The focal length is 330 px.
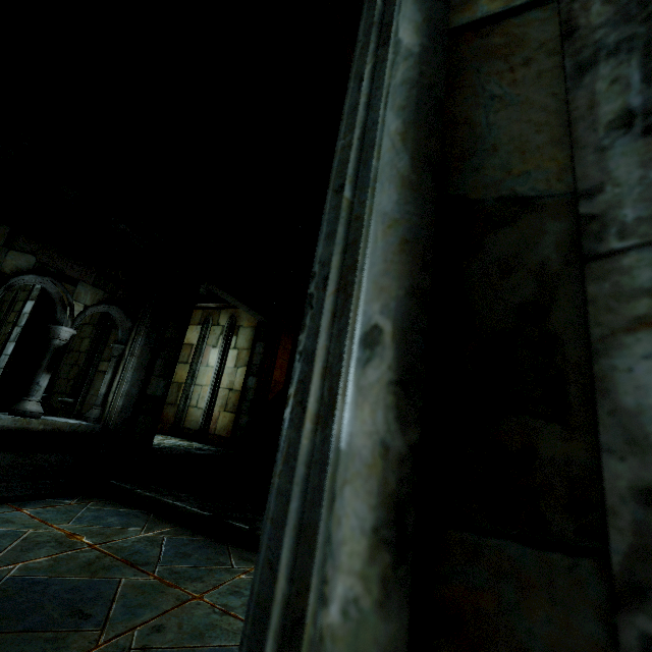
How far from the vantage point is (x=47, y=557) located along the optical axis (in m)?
2.83

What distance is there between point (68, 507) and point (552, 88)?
571cm

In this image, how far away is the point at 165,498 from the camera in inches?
179

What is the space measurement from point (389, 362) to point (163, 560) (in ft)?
13.0

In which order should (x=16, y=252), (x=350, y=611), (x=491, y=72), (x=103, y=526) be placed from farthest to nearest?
(x=16, y=252) > (x=103, y=526) > (x=491, y=72) > (x=350, y=611)

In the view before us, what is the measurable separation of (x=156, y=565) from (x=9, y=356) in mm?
6510

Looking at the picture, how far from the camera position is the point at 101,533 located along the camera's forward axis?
3.51 meters

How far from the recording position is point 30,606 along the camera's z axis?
2176 mm

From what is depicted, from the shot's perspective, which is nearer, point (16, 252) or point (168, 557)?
point (168, 557)

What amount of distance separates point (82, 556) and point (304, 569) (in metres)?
3.88

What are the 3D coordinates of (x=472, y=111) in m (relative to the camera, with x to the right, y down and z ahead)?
(0.17, -0.24, 0.37)

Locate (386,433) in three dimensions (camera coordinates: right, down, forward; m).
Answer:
(0.05, 0.08, 0.25)

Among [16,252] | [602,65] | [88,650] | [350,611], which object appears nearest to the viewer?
[350,611]

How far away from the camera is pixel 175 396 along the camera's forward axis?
32.7 feet

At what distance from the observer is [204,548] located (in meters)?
3.56

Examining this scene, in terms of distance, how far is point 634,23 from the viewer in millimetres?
298

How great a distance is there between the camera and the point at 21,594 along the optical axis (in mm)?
2285

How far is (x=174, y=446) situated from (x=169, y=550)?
13.6ft

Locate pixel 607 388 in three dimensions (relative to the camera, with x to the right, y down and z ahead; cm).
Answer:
(20, 4, 23)

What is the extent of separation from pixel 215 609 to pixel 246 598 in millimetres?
306

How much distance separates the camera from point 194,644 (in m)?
2.08

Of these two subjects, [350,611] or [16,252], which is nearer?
[350,611]

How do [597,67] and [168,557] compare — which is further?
[168,557]
